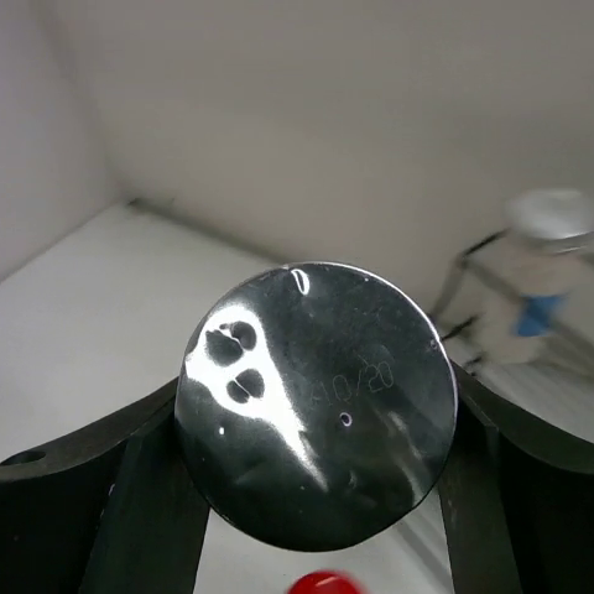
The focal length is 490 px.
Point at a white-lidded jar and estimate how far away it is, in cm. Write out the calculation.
Location: (553, 223)
Edges: (497, 267), (573, 284)
Size in the image = √((573 − 497)² + (284 − 267)²) = 78 px
Real size ≈ 5.4 cm
Distance = focal length × real size / size in the image = 490 × 5.4 / 78 = 33.9 cm
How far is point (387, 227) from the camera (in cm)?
60.2
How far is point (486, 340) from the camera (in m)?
0.426
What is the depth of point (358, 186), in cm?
58.2
